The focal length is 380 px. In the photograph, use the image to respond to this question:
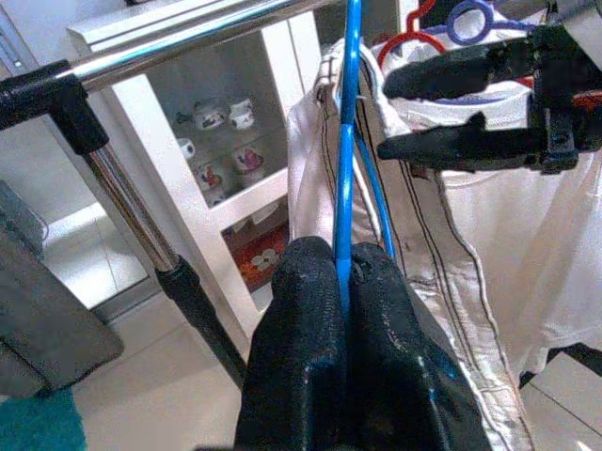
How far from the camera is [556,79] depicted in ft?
0.61

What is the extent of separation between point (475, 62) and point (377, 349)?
0.20m

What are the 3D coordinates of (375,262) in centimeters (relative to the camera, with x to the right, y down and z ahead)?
(1.5, 0.8, 8.1)

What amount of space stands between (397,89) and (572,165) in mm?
103

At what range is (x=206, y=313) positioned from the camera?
0.40m

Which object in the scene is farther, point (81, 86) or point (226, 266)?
point (226, 266)

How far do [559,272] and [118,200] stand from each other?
0.48 metres

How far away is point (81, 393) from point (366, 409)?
126.1cm

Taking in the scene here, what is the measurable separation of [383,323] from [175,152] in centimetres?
74.3

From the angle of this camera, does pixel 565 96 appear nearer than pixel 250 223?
Yes

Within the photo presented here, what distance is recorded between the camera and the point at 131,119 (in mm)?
675

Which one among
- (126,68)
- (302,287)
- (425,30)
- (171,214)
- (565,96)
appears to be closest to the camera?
(302,287)

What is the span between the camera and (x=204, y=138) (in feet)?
3.04

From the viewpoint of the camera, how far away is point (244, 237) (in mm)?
979

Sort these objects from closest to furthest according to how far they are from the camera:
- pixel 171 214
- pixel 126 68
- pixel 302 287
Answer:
pixel 302 287
pixel 126 68
pixel 171 214

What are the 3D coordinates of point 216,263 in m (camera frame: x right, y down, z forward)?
(-0.201, 0.086, 0.883)

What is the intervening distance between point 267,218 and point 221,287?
0.21m

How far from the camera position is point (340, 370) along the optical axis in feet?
0.20

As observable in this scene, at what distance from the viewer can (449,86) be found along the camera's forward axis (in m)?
0.22

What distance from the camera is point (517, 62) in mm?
200

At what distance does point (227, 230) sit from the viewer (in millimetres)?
912

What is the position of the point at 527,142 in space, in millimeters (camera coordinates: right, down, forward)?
(115, -43, 195)

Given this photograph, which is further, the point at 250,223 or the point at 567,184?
the point at 250,223
